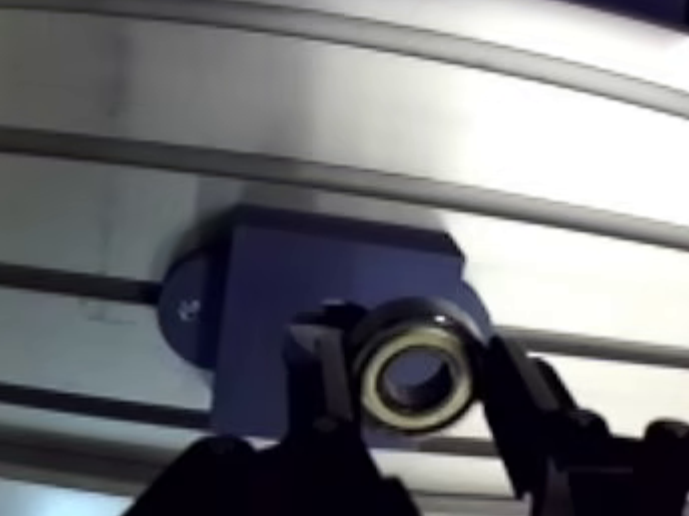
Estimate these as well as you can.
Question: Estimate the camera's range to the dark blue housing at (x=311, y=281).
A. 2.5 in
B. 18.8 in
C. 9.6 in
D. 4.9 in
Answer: C.

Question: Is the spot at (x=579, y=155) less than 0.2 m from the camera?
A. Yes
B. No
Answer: B.

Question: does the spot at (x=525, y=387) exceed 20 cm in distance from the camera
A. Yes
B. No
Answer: B.

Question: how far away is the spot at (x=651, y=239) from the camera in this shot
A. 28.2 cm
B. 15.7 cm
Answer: A.

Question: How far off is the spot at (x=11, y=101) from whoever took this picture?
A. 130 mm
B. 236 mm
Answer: B.

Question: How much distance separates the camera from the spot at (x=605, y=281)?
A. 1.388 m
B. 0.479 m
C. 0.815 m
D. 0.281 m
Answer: D.

